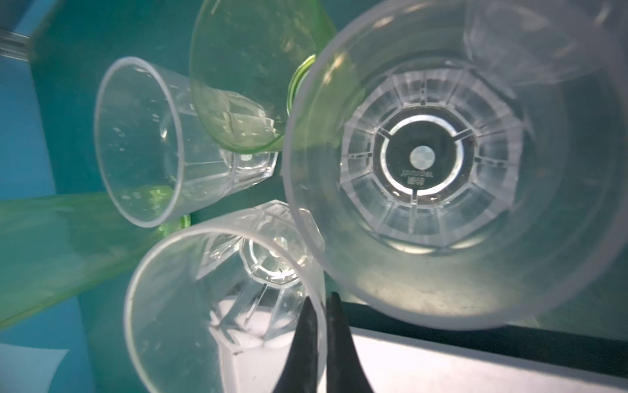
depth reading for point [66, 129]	14.0 inches.
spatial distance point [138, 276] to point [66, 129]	17.2 inches.
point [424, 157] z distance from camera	5.3 inches.
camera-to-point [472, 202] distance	5.0 inches.
